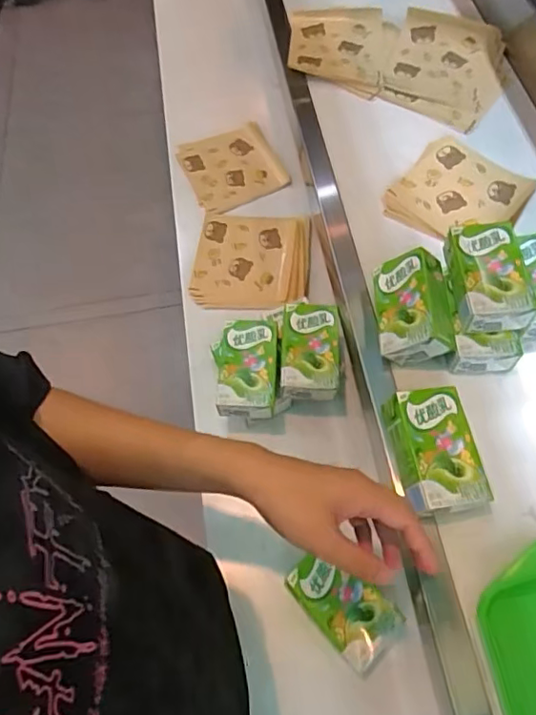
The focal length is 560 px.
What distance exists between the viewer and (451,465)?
51.5 cm

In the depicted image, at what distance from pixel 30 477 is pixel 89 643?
0.080 meters

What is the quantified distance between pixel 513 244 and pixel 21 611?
0.525 m

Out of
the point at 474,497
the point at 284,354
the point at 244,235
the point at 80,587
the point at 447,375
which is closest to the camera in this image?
the point at 80,587

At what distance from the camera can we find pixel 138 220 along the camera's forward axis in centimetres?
200.4

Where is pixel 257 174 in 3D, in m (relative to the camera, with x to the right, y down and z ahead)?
(-0.016, -0.292, 0.865)

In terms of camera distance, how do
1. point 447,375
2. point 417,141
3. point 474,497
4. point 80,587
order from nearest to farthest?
1. point 80,587
2. point 474,497
3. point 447,375
4. point 417,141

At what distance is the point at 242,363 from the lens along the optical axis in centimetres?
64.9

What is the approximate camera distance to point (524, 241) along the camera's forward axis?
615 millimetres

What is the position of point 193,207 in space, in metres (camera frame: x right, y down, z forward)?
(-0.115, -0.234, 0.844)

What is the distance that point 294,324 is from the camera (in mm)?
667

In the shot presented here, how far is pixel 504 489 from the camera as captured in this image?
1.785 feet

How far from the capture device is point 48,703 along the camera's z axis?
0.253 m

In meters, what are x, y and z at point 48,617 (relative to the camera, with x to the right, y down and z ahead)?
(-0.095, 0.111, 0.260)

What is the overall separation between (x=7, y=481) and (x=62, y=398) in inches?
7.65

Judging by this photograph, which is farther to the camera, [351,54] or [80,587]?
[351,54]

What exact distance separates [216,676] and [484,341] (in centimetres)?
38.1

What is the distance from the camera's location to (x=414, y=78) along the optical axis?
0.784 meters

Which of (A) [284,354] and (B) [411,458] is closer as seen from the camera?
(B) [411,458]

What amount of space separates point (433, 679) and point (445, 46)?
826mm

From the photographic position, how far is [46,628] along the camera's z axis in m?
0.258

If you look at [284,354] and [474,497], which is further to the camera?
[284,354]
